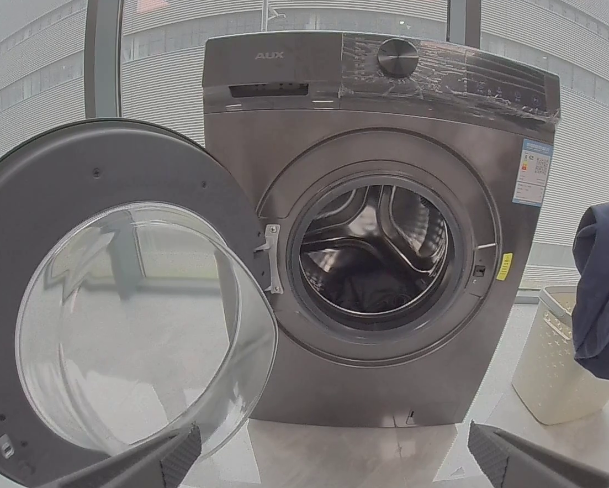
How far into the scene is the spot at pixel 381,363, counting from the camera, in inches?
approx. 22.0 inches
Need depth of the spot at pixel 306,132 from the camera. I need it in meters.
approx. 0.432 meters
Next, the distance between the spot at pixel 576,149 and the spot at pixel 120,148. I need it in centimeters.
approx. 175.2 centimeters
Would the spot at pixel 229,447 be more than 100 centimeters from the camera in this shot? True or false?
false
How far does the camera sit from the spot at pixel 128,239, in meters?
approx. 0.257 meters
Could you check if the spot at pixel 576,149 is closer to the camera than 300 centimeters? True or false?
true
